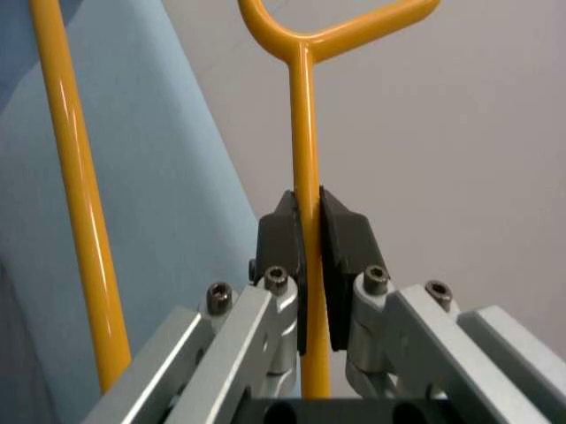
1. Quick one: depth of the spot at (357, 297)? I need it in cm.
I'd estimate 8.5 cm.
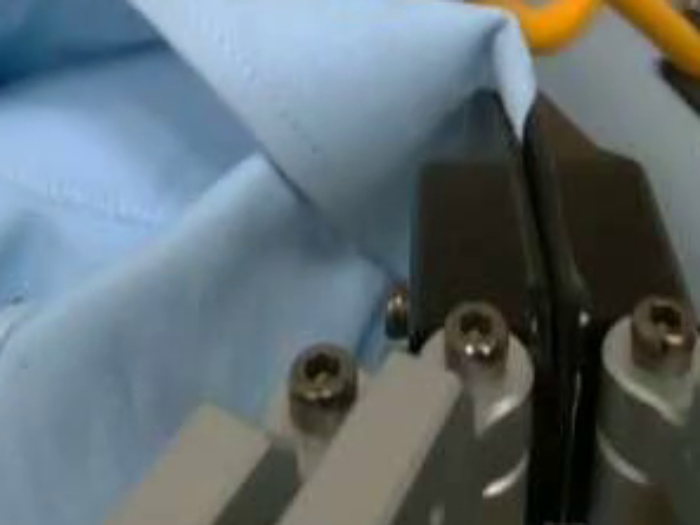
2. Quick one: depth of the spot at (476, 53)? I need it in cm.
I'd estimate 15.3 cm.
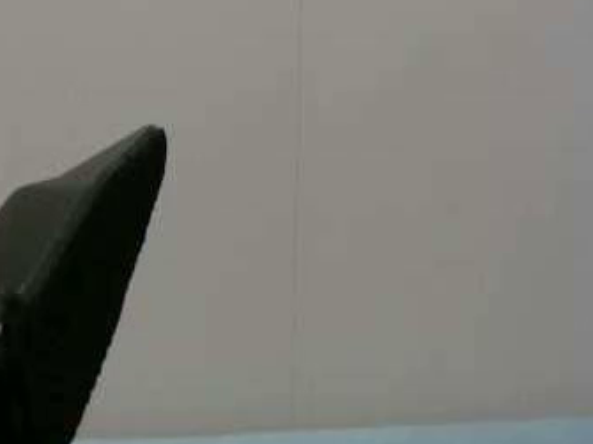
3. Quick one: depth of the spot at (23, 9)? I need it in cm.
I'd estimate 65.7 cm.
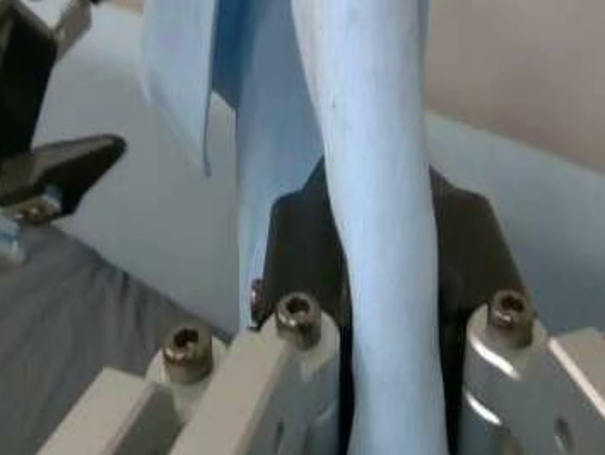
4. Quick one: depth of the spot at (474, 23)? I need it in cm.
I'd estimate 67.3 cm.
